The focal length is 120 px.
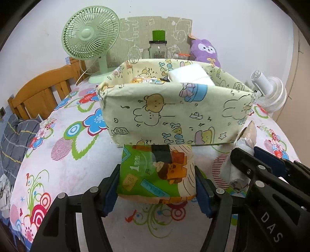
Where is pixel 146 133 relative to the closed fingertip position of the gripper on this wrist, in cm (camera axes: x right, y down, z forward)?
(-1.2, -3.7, 1.9)

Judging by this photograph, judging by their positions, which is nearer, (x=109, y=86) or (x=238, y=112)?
(x=109, y=86)

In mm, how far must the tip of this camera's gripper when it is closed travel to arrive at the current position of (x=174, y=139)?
48

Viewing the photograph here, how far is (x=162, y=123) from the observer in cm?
13.8

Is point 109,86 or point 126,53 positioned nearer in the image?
point 109,86

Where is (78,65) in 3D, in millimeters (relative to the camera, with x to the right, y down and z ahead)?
(-390, -351, 431)

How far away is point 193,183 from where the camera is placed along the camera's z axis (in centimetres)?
9.5

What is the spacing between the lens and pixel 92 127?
21.3 cm

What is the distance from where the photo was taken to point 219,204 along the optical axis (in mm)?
62

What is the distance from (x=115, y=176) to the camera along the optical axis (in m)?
0.09

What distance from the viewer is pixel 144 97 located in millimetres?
109

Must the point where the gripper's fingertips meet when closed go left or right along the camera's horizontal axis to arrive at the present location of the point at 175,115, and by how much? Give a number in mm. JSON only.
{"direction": "right", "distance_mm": 21}

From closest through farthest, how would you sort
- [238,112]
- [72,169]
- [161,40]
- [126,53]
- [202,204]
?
1. [202,204]
2. [238,112]
3. [72,169]
4. [161,40]
5. [126,53]

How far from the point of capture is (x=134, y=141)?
0.16 m

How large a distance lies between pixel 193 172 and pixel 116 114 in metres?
0.10

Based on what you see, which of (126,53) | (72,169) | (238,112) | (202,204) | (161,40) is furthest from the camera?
(126,53)

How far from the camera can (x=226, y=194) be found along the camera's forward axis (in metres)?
0.07

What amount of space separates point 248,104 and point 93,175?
22.8 cm

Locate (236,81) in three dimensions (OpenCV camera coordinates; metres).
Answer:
(0.125, -0.084, 0.141)

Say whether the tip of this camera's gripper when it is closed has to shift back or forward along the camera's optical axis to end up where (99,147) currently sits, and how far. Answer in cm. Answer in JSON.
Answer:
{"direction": "forward", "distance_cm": 4.7}

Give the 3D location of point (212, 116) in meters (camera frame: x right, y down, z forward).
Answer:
(0.066, -0.022, 0.129)

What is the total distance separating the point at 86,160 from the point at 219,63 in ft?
2.03

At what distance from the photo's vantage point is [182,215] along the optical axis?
109 mm

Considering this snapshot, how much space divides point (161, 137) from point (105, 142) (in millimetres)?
96

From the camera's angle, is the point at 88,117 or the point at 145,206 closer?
the point at 145,206

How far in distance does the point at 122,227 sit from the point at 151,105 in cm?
13.6

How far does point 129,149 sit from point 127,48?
0.57m
